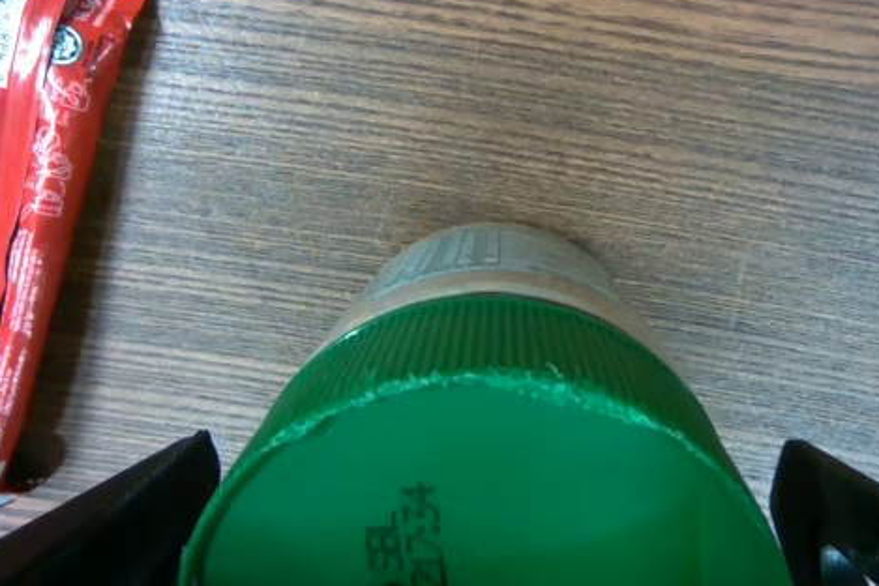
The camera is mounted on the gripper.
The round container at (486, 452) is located 40 millimeters from the end effector's fingertips.
